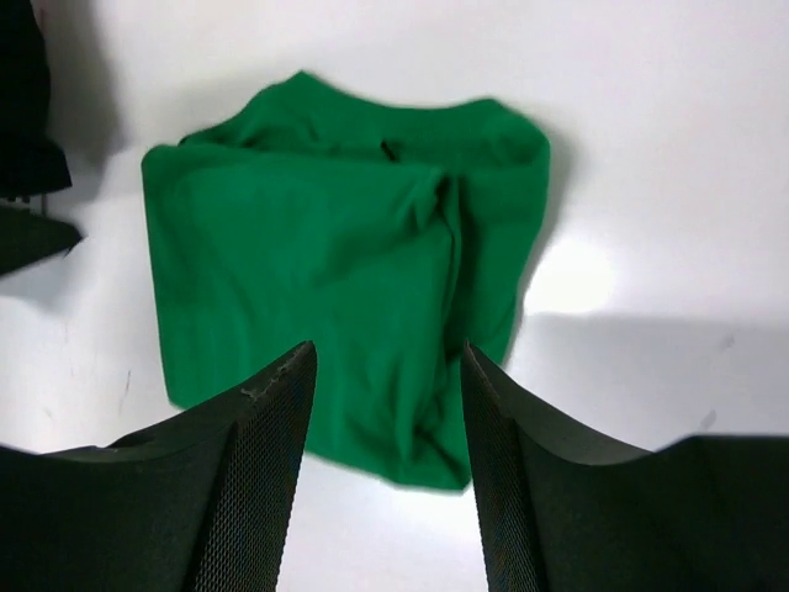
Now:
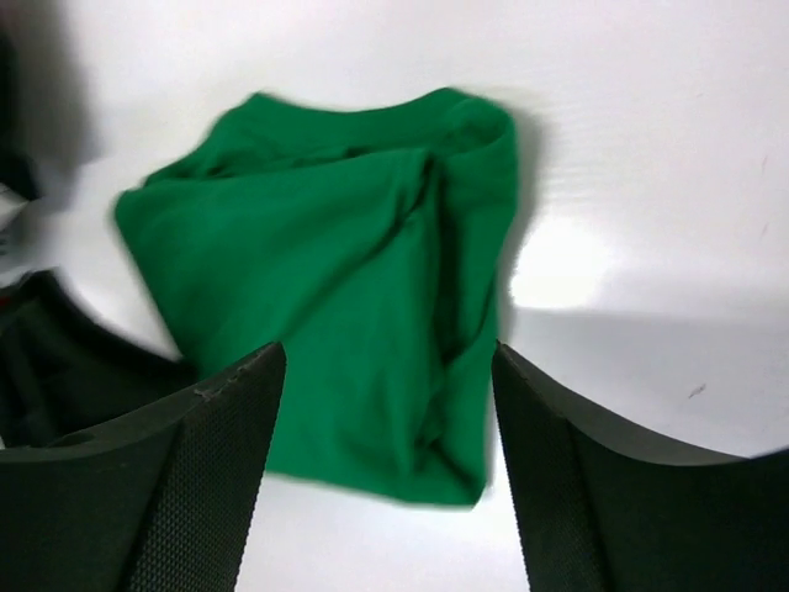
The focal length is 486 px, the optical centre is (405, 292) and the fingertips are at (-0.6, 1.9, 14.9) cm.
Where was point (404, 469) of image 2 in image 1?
[404, 454]
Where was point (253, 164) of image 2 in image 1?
[290, 141]
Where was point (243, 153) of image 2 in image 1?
[281, 129]
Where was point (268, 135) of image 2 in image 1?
[308, 114]
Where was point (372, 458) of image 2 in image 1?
[376, 442]
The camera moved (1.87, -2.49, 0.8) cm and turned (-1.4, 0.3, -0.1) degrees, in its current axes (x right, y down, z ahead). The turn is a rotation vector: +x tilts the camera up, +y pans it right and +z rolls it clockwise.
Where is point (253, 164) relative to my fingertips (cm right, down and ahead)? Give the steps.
Match in image 1: (290, 141)
Lens distortion: small
With the camera's turn undone = (290, 141) rotated by (1.4, -0.3, 0.1) degrees = (287, 127)
Parallax in y = 127 − 164 = -37 px
Pixels from centre = 127 − 292 = -165 px
Depth = (focal length × move down − pixels from centre × move ahead) ÷ parallax = (486 × (-2.49) − (-165) × 0.8) ÷ (-37) = (-1210.14 − (-132)) ÷ (-37) = -1078.14 ÷ (-37) = 29.1 cm
Right of the camera = (x − centre x) × depth ÷ focal length = (253 − 405) × 29.1 ÷ 486 = -9.1 cm
Down from the camera = (y − centre y) × depth ÷ focal length = (164 − 292) × 29.1 ÷ 486 = -7.7 cm
Offset = (right, down, depth) − fingertips = (-9.1, -7.7, 29.1) − (-0.6, 1.9, 14.9) = (-8.5, -9.6, 14.2) cm
Between the fingers? no
